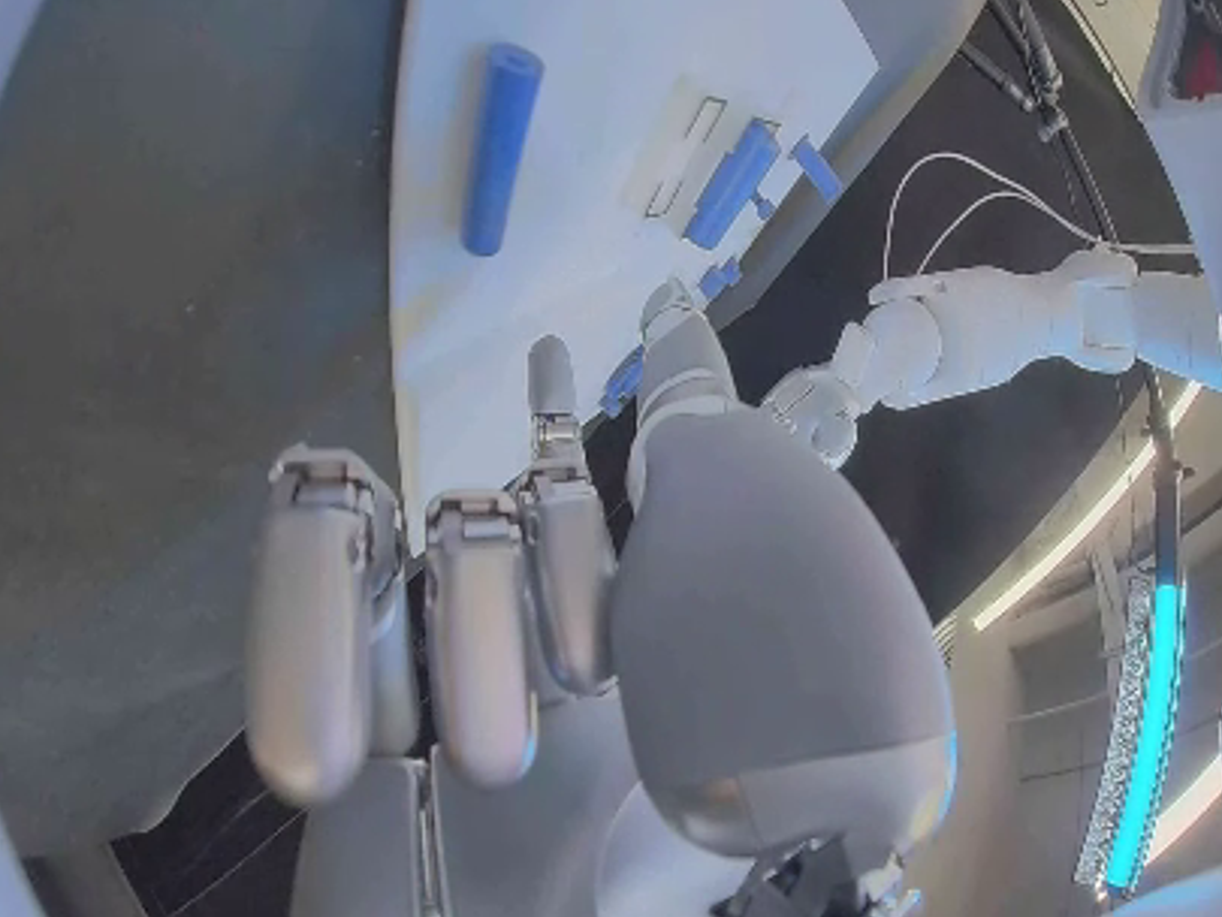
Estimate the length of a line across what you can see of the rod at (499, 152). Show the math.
Actual size ≈ 4.9 cm
Edges: (482, 256), (517, 47)
Size in the image = √((517 - 482)² + (256 - 47)²) = 212 px
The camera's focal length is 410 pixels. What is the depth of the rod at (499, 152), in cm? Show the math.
Distance = focal length · actual size / size in the image = 410 · 4.9 / 212 = 9.5 cm
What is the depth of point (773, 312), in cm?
88.1
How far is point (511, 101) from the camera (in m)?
0.080
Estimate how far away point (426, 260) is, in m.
0.115
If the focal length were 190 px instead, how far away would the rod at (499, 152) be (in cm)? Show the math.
Distance = focal length · actual size / size in the image = 190 · 4.9 / 212 = 4.4 cm
